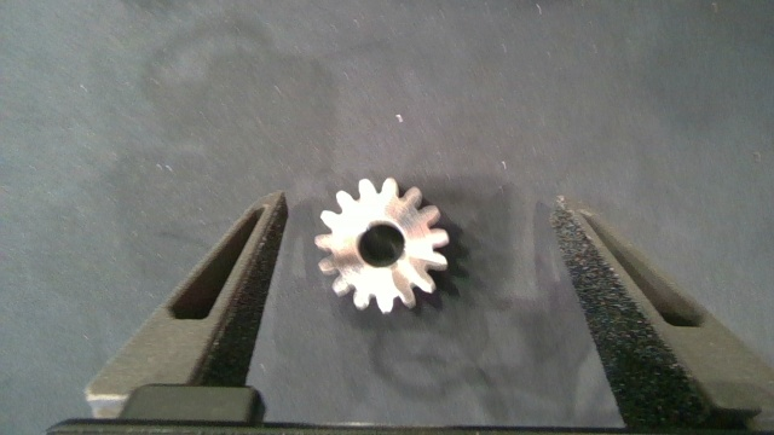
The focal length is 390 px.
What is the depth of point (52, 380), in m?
0.15
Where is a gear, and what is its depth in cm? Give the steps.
Position in the image: (393, 270)
Opposite edges: (379, 193), (385, 312)
Span in pixels = sqrt((385 - 379)^2 + (312 - 193)^2) = 119 px
Physical span: about 3.8 cm
Distance from the camera = focal length * physical span / span in pixels = 390 * 3.8 / 119 = 12.5 cm
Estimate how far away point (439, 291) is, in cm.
15.1
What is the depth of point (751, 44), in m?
0.15
